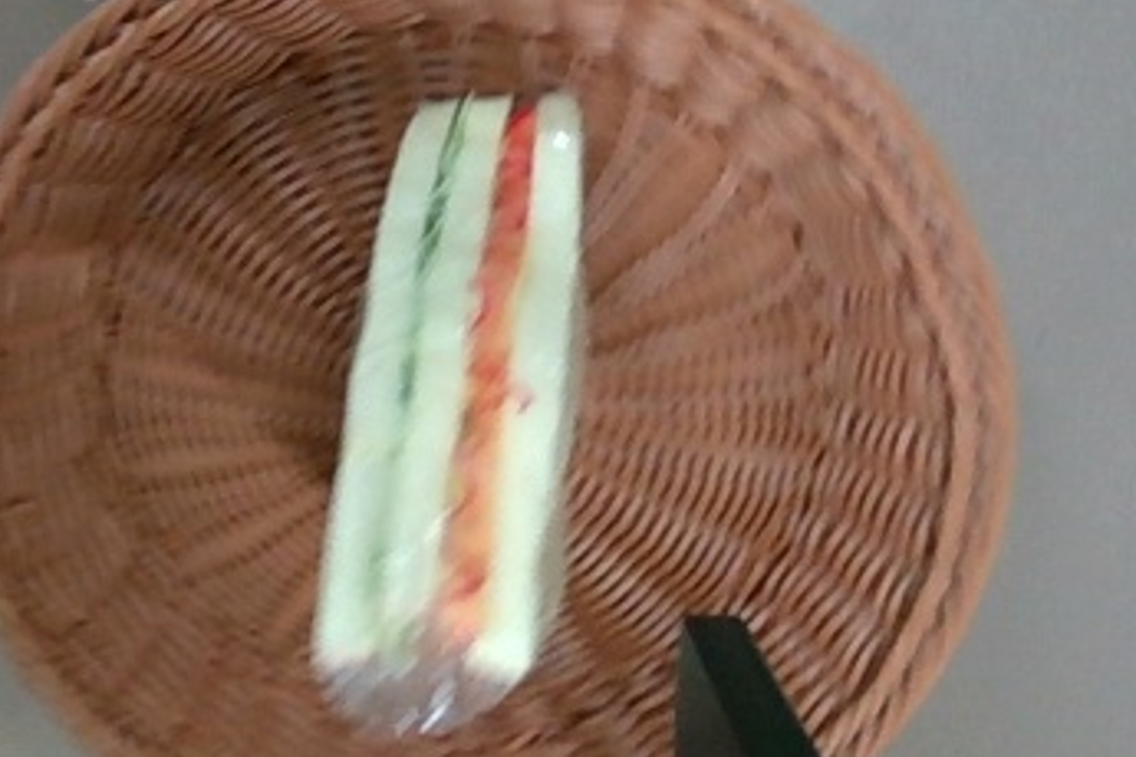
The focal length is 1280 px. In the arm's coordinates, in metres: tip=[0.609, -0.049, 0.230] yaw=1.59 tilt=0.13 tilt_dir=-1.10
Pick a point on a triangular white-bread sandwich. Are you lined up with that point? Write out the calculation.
Triangular white-bread sandwich: at (439, 587)
Where the gripper would land: (425, 302)
Error right in the image ≈ 0.007 m
Error up in the image ≈ -0.050 m
Image right, in the arm's axes = (cos(yaw), sin(yaw)) = (cos(1.59), sin(1.59)) = (-0.019, 1.000)
Image up, in the arm's axes = (-sin(yaw), cos(yaw)) = (-1.000, -0.019)
Move = error right · image right + error up · image up = 0.007 · (-0.019, 1.000) + (-0.050) · (-1.000, -0.019) = (0.050, 0.008) m
Target = tip + move = (0.609, -0.049) + (0.050, 0.008) = (0.659, -0.041) m
Distance to move = √(0.050² + 0.008²) = 0.051 m
Lined up (within 0.02 m)? 0.051 ≥ 0.02, so no
